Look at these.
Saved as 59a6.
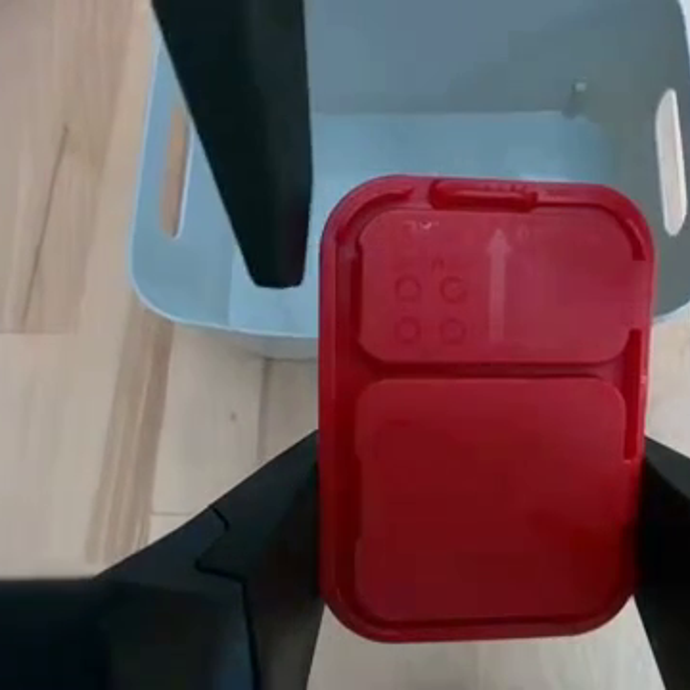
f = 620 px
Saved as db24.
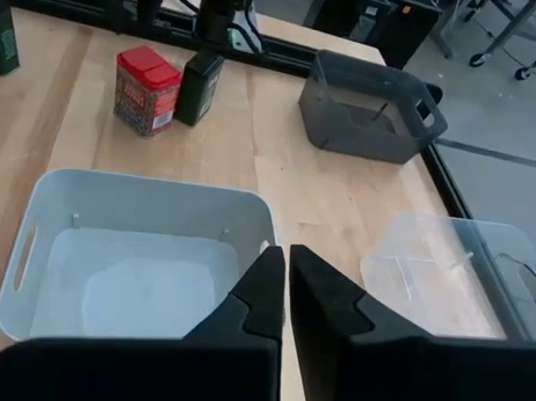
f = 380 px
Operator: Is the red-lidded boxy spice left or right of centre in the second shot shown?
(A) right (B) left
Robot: B
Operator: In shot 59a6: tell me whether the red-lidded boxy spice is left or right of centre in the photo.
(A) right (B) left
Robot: A
